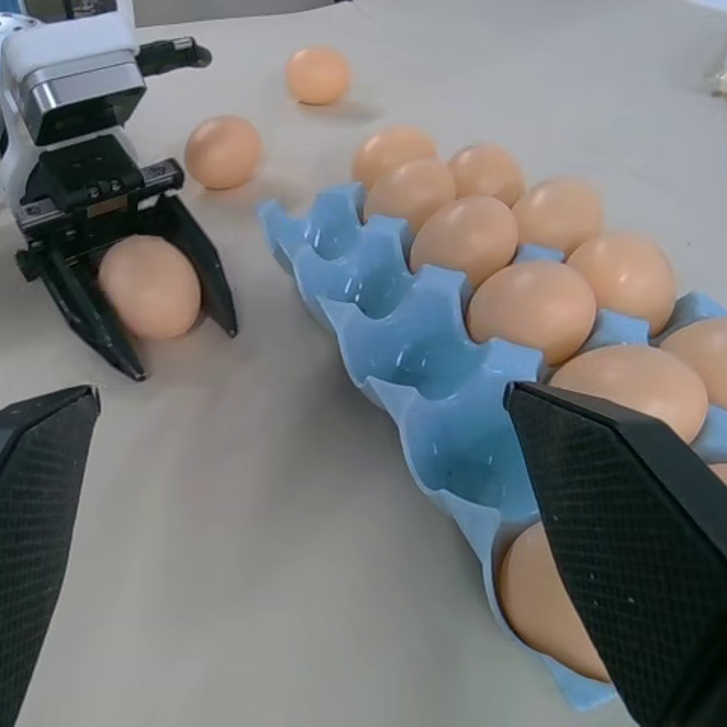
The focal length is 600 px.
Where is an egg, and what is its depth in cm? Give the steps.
Position in the image: (536, 303)
Opposite edges: (477, 289), (591, 325)
Span in the image = √((591 − 477)² + (325 − 289)²) = 120 px
Real span ≈ 4.0 cm
Depth = focal length × real span ÷ span in the image = 600 × 4.0 ÷ 120 = 20.0 cm
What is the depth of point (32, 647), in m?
0.075
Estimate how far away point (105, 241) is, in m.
0.277
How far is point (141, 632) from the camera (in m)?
0.170
